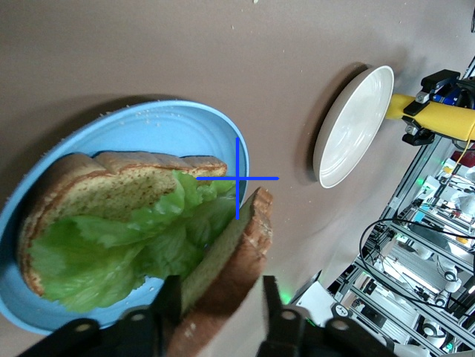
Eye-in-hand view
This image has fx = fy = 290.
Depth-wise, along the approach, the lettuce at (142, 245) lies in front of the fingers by 0.030 m.
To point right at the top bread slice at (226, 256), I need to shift 0.004 m to the right and 0.029 m up.
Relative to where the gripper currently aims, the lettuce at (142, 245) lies 0.055 m to the left and 0.017 m up.
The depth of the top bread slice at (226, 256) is 0.136 m.
